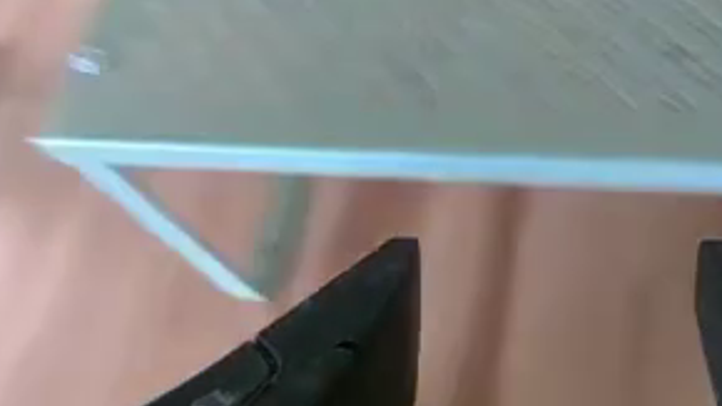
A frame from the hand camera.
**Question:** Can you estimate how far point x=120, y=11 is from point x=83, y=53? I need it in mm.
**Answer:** 18 millimetres

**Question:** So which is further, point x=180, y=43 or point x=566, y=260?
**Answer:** point x=566, y=260

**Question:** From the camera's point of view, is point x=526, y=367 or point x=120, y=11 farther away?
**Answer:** point x=526, y=367

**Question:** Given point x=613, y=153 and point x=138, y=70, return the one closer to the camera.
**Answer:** point x=613, y=153

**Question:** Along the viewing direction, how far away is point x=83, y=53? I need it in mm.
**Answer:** 262 millimetres

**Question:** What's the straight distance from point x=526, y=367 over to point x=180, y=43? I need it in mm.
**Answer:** 189 millimetres

